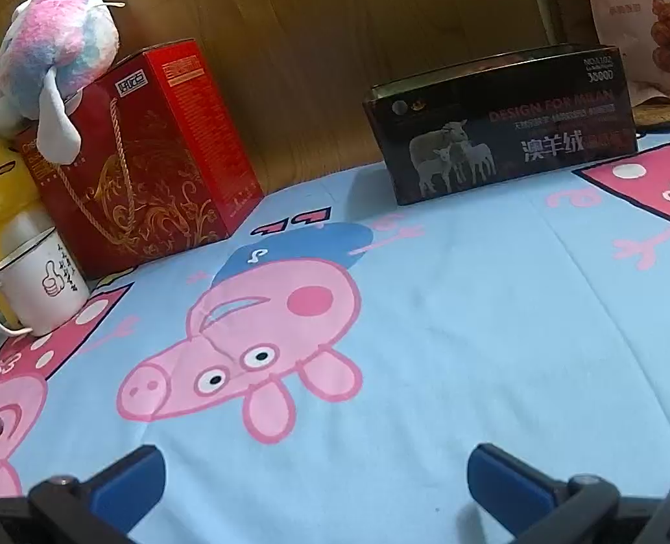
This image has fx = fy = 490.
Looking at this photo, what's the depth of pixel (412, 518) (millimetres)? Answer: 144
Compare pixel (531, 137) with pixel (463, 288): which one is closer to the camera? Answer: pixel (463, 288)
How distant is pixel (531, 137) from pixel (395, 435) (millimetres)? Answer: 250
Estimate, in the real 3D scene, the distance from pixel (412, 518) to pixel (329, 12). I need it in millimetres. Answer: 470
